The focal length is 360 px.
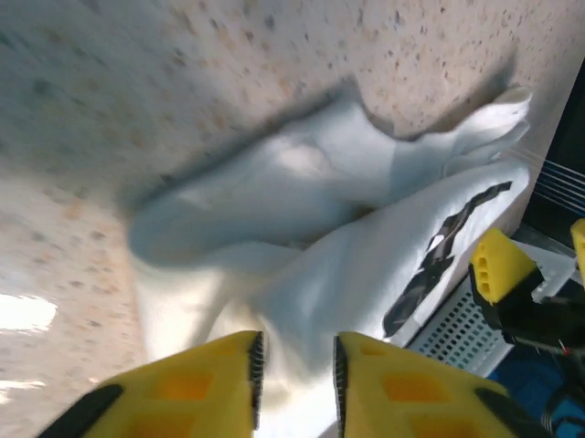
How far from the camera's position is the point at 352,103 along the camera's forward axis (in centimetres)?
13.3

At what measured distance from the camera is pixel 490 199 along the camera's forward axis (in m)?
0.218

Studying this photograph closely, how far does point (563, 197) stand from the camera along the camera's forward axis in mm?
560

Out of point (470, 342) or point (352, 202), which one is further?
point (470, 342)

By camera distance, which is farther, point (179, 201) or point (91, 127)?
point (179, 201)

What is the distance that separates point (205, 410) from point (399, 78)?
0.138 metres

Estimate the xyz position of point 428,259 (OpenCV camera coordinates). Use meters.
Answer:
(0.077, 0.023, 0.201)

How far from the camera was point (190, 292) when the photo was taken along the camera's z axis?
0.370ft

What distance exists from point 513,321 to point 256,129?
1.002 feet

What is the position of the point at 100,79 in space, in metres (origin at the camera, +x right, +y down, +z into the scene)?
(-0.040, -0.029, 0.074)

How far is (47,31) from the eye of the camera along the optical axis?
2.51 inches

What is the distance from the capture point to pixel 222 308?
118 millimetres

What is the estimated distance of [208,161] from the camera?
105 millimetres

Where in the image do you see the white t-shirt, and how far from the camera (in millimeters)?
[303, 238], 159 millimeters

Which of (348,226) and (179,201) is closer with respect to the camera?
(179,201)

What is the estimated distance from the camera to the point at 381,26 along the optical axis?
12.1 centimetres

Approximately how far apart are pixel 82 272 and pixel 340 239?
0.090m

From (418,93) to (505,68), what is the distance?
0.314ft
